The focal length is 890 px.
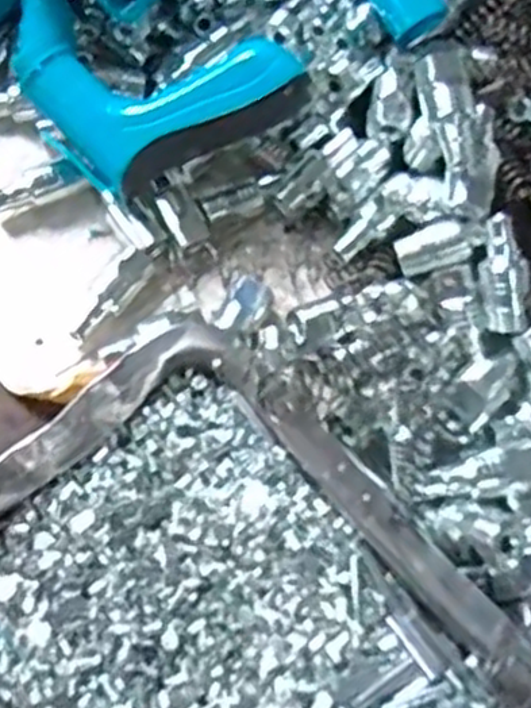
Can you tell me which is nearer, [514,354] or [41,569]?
[41,569]

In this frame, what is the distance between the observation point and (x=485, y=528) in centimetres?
38.0

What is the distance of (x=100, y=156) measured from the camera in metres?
0.424

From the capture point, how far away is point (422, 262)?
0.426 meters

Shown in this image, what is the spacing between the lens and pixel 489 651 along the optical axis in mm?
378

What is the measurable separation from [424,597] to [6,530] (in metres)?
0.173

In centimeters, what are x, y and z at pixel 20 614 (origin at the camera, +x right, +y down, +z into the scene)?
(-9.8, 10.2, 37.0)

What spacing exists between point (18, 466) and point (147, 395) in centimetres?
6.4

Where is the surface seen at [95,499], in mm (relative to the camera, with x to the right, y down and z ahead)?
(-73, 61, 389)

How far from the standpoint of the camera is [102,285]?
0.429 meters

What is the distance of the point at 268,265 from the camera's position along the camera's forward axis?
45.8 centimetres

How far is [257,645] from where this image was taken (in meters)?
0.383

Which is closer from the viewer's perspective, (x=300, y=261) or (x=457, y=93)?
(x=457, y=93)

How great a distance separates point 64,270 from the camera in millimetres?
445

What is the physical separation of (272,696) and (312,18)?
1.043ft

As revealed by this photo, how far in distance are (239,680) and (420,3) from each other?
1.033 ft

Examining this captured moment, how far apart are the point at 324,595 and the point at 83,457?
0.379 ft

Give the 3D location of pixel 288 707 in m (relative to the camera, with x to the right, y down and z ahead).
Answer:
(0.008, 0.135, 0.373)

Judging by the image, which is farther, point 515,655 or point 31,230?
point 31,230

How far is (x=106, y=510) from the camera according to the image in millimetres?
389

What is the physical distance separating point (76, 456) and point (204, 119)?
0.543ft
